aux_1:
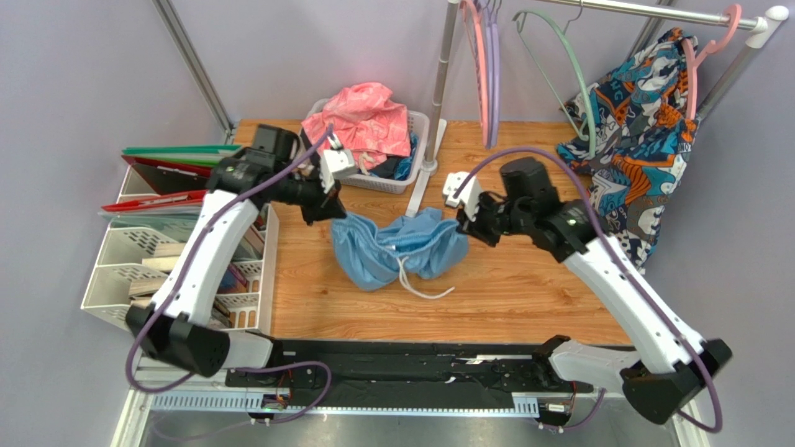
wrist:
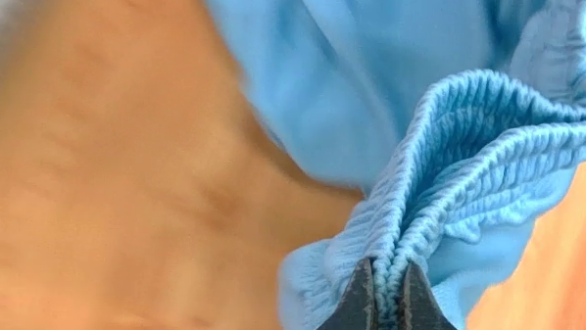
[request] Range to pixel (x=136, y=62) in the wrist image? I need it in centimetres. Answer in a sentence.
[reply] The camera sees pixel (x=136, y=62) in the wrist image at a depth of 42.3 cm.
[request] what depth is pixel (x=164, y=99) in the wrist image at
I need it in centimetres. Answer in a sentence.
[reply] Pixel (x=164, y=99) in the wrist image is at a depth of 41.9 cm.
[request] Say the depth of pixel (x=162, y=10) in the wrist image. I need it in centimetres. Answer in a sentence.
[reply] The distance between the lens and pixel (x=162, y=10) in the wrist image is 42.4 cm.
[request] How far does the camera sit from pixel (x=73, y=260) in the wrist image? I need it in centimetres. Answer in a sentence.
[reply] The distance between the camera and pixel (x=73, y=260) in the wrist image comes out to 41.7 cm.
